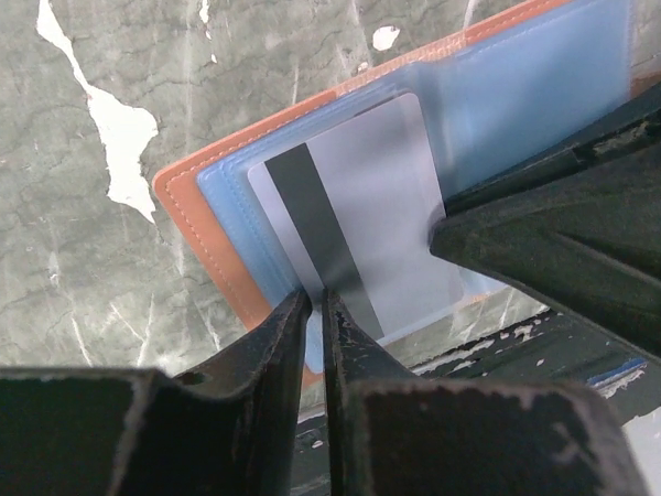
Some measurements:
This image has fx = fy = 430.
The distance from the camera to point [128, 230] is 5 inches.
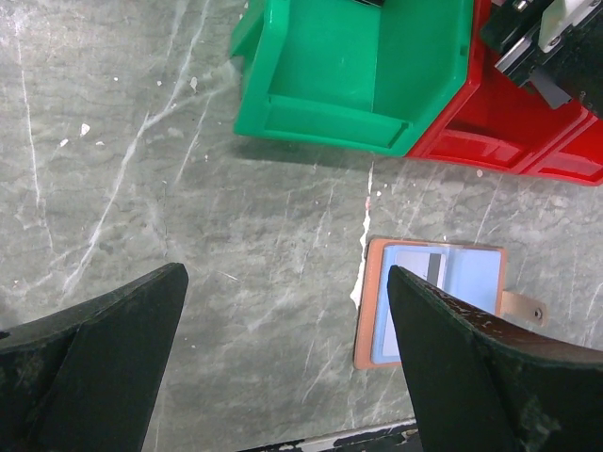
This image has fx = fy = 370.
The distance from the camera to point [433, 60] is 8 inches.
